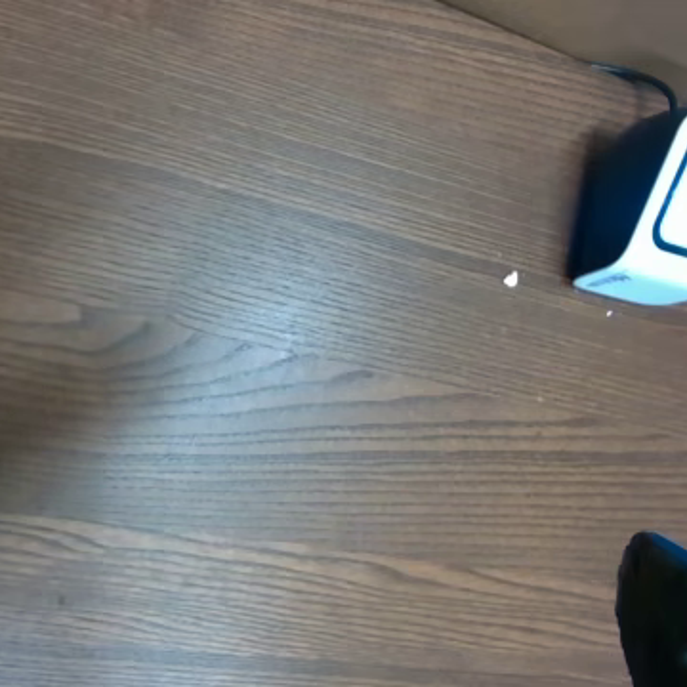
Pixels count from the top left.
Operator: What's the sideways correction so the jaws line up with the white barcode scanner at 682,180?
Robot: 9.6 inches right.
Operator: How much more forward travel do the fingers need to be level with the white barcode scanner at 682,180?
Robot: 12.5 inches.
